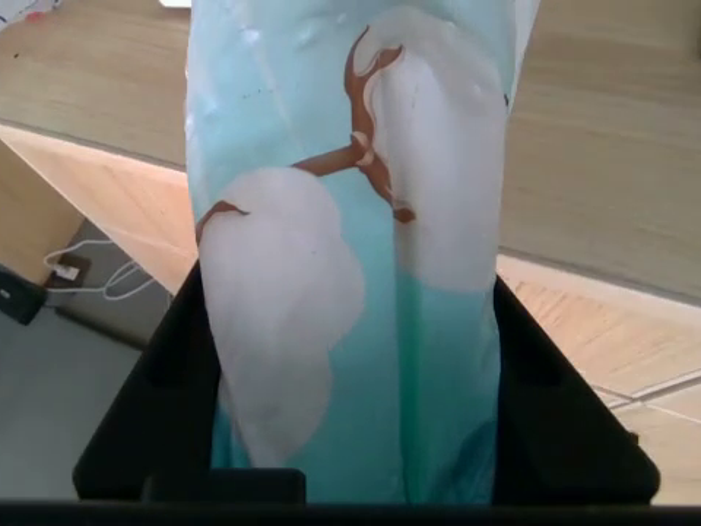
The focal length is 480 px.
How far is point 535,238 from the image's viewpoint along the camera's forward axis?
22.4 centimetres

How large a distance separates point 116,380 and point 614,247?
1.330 meters

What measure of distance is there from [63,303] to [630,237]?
1505mm

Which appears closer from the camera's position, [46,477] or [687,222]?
[687,222]

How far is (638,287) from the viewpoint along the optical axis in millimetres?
212

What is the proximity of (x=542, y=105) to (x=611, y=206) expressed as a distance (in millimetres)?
62

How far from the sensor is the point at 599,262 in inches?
8.54

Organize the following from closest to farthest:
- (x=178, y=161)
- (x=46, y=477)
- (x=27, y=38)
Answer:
1. (x=178, y=161)
2. (x=27, y=38)
3. (x=46, y=477)

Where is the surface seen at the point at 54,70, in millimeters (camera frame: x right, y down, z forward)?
(-199, -129, 304)

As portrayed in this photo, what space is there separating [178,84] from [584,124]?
227 millimetres

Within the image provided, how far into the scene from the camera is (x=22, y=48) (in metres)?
0.315

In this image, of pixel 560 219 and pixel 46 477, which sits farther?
pixel 46 477

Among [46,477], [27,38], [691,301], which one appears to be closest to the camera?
[691,301]

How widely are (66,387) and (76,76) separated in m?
1.253

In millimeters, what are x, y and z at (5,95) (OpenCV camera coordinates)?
(-233, -113, 302)

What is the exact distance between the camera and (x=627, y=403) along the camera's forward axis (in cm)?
35.4

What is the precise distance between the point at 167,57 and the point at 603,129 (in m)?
0.253

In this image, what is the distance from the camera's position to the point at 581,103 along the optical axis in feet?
0.821

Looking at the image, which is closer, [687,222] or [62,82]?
[687,222]

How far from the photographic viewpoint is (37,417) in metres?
1.267

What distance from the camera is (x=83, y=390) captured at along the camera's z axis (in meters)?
1.269

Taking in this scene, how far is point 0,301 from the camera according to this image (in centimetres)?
139.2

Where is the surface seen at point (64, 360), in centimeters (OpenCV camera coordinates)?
(-82.0, 28.1, 130.5)
